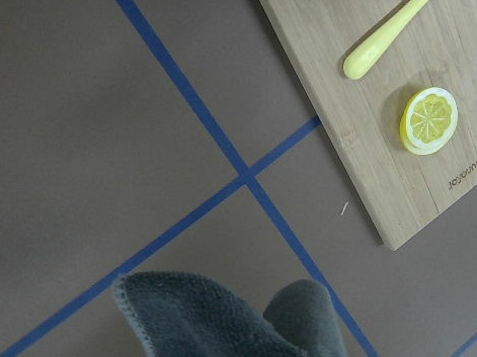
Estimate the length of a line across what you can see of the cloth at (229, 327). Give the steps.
Physical size ≈ 8.5 cm
Endpoints: (132, 327), (336, 327)
Apparent size = 336 - 132 = 204 px
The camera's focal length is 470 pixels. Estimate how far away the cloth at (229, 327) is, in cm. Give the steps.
Depth = focal length * physical size / apparent size = 470 * 8.5 / 204 = 19.6 cm
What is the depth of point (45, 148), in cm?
33.6
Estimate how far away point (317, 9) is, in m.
0.376
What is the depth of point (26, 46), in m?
0.314
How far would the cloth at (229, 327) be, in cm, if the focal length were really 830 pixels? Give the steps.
Depth = focal length * physical size / apparent size = 830 * 8.5 / 204 = 34.6 cm
